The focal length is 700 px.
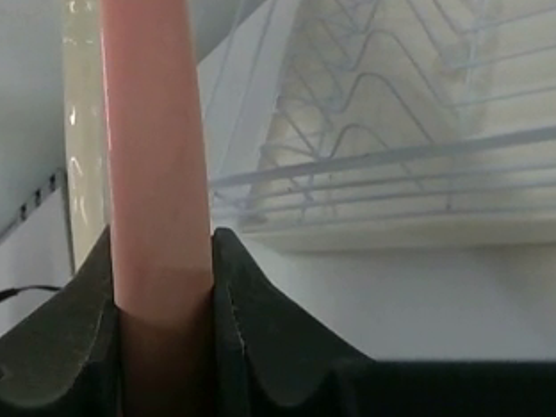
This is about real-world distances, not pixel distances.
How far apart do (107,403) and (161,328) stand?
2.2cm

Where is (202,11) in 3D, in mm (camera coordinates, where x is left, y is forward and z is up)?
(91, 822, 236)

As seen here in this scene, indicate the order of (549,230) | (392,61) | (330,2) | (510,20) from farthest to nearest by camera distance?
(330,2) → (392,61) → (510,20) → (549,230)

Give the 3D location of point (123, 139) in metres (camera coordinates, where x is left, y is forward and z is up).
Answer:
(0.022, 0.096, 0.010)

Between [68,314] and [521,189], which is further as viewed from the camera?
[521,189]

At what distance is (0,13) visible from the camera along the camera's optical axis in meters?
0.737

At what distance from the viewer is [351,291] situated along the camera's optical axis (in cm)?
49.5

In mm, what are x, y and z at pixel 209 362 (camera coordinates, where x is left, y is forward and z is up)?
(10, 102, -22)

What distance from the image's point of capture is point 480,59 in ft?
1.589

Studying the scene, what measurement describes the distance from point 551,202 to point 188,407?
13.49 inches

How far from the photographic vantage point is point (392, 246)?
469mm

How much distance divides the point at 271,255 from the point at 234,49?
0.277m

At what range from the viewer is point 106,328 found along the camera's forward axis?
90 mm

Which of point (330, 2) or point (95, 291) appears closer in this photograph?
point (95, 291)

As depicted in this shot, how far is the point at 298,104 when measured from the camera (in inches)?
22.94

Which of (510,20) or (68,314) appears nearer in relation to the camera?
(68,314)

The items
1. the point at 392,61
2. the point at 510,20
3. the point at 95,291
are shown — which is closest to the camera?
the point at 95,291

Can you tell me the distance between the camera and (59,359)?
3.15 inches

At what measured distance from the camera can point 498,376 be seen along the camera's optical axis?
3.7 cm

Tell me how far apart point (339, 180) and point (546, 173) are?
13.9cm

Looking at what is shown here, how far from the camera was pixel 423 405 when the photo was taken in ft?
0.115

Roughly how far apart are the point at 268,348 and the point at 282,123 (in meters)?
0.500

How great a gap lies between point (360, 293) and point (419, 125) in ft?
0.390
